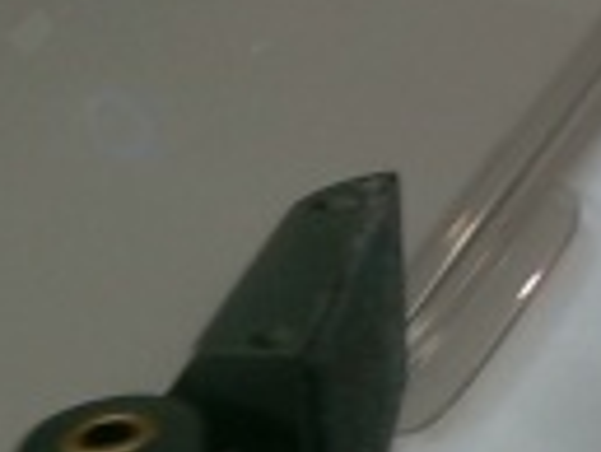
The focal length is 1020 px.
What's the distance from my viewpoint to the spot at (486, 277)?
14.6 cm.
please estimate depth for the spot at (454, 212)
15.2 cm.
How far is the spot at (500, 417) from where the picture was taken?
13.4 cm.
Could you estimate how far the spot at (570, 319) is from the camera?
13.8 cm.
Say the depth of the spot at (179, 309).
16.9 cm.
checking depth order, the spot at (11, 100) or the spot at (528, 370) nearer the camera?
The spot at (528, 370).
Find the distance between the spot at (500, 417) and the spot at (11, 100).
13.6 cm.
